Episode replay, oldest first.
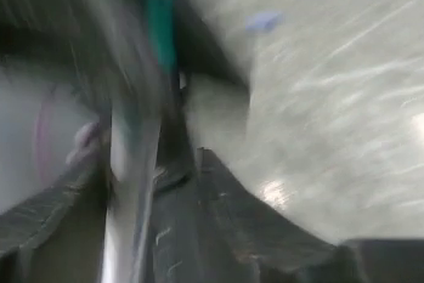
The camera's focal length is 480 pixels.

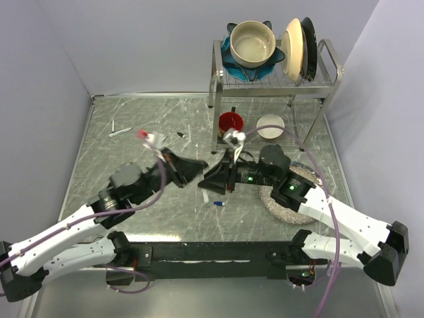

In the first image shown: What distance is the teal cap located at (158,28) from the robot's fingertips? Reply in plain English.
The teal cap located at (158,28) is located 0.060 metres from the end effector's fingertips.
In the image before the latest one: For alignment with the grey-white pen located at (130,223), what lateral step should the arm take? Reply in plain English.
The arm's lateral step to align the jaws with the grey-white pen located at (130,223) is 0.005 metres left.
